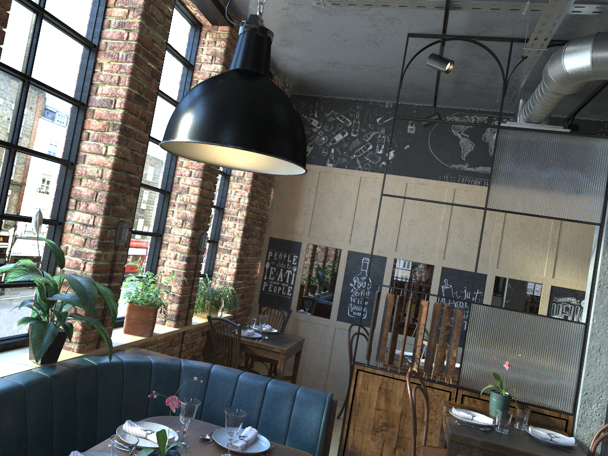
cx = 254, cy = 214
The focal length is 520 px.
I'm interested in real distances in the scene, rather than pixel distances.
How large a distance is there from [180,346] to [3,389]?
6.82ft

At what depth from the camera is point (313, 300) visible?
573 cm

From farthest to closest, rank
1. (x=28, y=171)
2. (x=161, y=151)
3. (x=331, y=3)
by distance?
(x=161, y=151)
(x=331, y=3)
(x=28, y=171)

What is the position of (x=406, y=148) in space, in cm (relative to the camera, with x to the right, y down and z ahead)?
(163, -71, 561)

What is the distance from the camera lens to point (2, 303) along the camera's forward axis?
8.70 feet

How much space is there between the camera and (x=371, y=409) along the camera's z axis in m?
3.77

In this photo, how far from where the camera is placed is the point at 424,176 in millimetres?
5530

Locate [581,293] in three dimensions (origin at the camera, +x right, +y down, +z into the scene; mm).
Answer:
(3126, 750, 4996)

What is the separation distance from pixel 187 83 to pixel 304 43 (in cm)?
110

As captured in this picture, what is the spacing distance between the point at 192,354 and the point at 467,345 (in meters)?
2.16

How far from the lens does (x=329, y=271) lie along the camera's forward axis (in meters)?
5.71

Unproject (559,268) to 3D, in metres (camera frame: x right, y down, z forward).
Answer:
(2.95, 0.52, 5.07)

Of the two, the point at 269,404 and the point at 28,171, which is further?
the point at 269,404

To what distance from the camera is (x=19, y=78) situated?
2530mm

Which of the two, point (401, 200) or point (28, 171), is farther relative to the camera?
point (401, 200)

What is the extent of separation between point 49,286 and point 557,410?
3264 mm

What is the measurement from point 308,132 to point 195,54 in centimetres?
212

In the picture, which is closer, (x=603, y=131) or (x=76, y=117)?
(x=76, y=117)

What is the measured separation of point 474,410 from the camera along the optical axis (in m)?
3.48

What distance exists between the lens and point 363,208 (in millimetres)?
5666

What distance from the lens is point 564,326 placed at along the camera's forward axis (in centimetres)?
350

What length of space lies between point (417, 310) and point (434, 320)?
69.3 inches

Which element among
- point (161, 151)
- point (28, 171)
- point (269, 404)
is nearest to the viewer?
point (28, 171)
